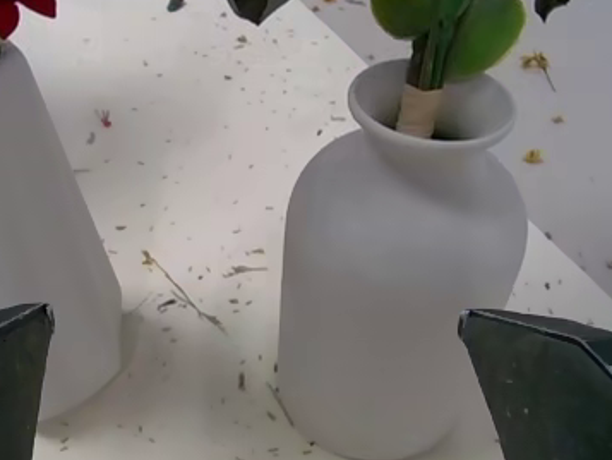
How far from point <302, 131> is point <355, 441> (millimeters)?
234
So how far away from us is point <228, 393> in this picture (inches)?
11.4
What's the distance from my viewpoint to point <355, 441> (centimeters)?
25.7
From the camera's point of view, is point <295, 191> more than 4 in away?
Yep.
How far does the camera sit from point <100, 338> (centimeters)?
26.1
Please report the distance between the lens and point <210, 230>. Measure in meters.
0.362
